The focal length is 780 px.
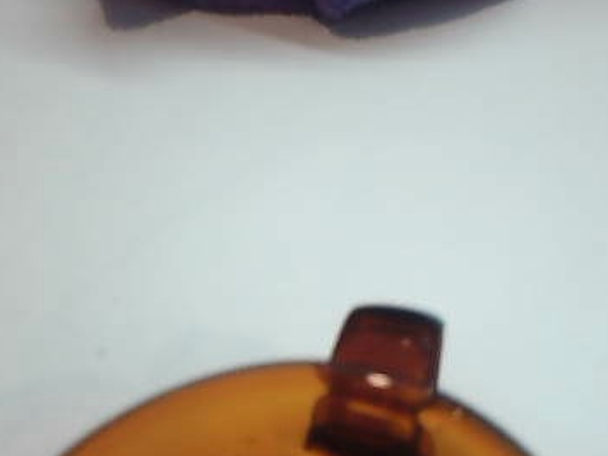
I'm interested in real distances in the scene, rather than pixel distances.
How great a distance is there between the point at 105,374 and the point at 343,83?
3.56 inches

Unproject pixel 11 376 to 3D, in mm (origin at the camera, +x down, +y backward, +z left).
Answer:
(27, -151, 53)

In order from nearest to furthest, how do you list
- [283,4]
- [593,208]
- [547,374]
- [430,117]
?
[547,374] → [593,208] → [430,117] → [283,4]

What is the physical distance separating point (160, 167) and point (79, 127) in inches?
0.92

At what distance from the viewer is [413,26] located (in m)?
0.21

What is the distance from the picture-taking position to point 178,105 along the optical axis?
0.636 feet

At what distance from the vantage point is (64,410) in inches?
5.73

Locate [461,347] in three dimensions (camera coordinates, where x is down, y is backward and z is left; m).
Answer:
(0.023, -0.146, -0.030)

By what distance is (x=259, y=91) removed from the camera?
195 millimetres

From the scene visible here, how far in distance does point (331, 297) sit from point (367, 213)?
2.3 cm

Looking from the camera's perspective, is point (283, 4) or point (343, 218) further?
point (283, 4)

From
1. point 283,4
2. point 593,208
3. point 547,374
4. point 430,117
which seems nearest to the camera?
point 547,374

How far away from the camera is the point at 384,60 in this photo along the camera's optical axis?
19.9 centimetres

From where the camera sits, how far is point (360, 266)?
6.31 inches

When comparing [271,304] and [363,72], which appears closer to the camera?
[271,304]

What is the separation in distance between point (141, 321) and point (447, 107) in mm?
87

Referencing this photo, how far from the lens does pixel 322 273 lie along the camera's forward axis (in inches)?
6.29

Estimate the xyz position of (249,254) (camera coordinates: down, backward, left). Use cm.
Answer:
(0.6, -16.4, 1.1)

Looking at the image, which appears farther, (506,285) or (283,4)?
(283,4)

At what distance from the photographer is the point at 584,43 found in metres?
0.20

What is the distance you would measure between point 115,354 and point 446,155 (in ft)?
0.27

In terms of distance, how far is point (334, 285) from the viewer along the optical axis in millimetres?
158

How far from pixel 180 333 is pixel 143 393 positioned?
0.53 inches
